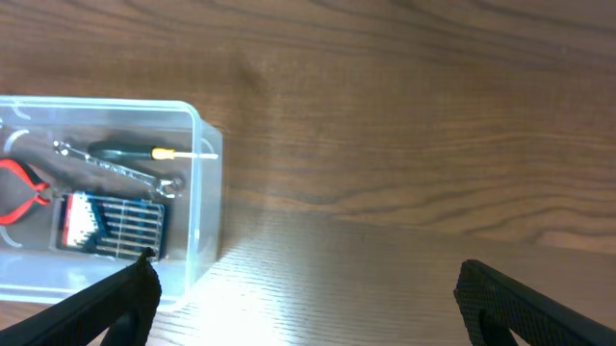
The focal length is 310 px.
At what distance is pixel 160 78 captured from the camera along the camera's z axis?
381mm

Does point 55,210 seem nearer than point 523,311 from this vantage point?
No

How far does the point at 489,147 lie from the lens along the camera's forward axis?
347mm

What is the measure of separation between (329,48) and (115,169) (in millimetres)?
296

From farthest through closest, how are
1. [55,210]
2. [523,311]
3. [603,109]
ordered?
[55,210] > [603,109] > [523,311]

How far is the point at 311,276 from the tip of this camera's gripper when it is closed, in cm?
27.8

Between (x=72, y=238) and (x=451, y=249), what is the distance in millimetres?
451

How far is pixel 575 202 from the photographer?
13.30 inches

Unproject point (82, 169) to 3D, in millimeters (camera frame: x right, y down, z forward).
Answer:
(-277, -3, 384)

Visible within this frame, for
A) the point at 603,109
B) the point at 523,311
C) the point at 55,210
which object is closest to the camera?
the point at 523,311

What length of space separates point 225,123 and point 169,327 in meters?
0.25

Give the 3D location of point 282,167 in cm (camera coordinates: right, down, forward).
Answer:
(-2.6, -0.5, 36.6)

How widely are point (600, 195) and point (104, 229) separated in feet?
1.85

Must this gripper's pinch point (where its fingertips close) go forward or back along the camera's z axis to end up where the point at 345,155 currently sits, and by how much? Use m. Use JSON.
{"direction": "forward", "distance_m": 0.265}

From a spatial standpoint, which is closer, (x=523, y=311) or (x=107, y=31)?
(x=523, y=311)

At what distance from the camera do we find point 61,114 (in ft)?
1.21

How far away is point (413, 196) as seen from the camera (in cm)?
35.2

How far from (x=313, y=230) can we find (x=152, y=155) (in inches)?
8.29

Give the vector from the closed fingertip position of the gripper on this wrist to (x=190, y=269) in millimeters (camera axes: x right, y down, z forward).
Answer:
(-103, 53, 184)

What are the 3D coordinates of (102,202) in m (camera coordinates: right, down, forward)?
(-0.245, 0.037, 0.375)

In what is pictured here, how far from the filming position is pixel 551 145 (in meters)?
0.34

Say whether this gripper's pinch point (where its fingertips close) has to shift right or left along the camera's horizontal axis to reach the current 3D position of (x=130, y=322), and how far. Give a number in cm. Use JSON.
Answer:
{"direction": "left", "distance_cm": 4.8}

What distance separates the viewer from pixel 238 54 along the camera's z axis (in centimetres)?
37.4

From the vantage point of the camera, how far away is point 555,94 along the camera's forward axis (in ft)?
1.12

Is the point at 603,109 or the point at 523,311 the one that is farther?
the point at 603,109

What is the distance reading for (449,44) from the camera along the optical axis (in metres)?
0.35
